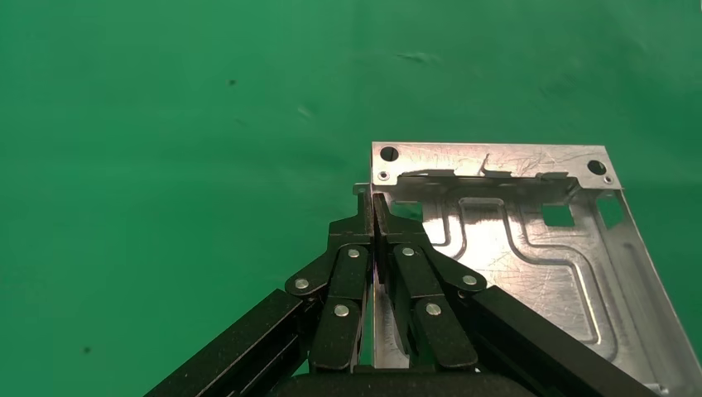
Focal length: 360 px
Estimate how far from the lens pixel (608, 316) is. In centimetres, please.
14.6 centimetres
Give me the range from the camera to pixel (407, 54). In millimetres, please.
246 millimetres
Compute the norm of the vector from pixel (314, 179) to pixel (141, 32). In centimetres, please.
15.8 centimetres
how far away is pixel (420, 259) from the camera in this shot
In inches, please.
4.3 inches
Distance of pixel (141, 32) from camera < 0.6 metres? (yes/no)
yes
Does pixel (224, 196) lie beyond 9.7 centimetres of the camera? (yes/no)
yes
